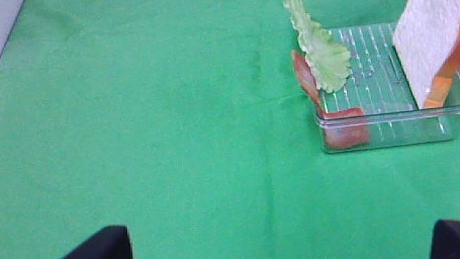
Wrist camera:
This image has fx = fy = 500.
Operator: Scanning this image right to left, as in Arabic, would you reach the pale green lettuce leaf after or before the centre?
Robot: before
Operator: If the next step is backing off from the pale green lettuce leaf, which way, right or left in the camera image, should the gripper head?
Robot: left
